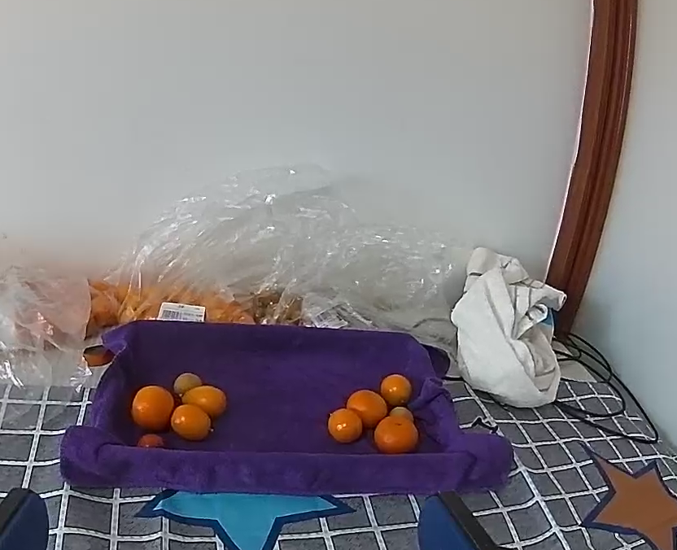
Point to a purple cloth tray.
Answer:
(283,468)
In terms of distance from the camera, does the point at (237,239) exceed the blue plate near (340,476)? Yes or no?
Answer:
I'd need a view that shows the blue plate, and this one doesn't.
